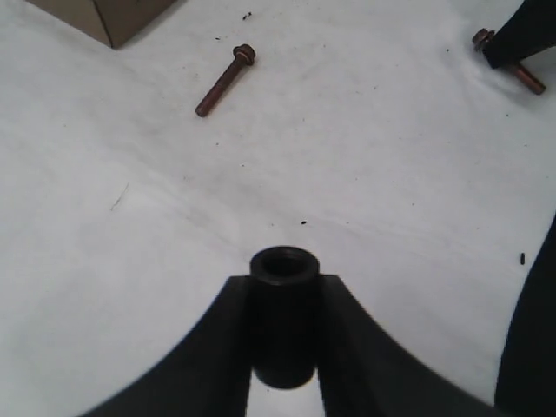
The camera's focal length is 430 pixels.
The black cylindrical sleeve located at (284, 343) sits 10.7 centimeters from the camera.
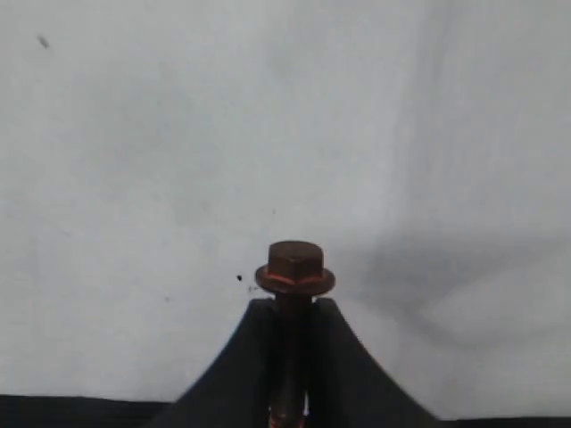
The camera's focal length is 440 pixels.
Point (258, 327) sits 8.8 centimeters from the camera.
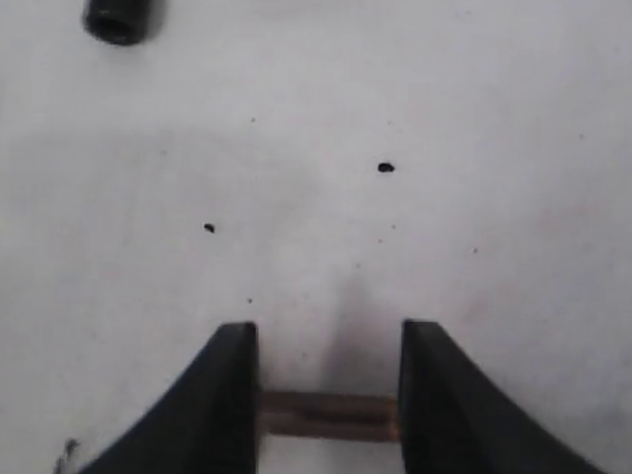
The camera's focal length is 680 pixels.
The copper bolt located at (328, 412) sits 17.0 centimeters from the camera.
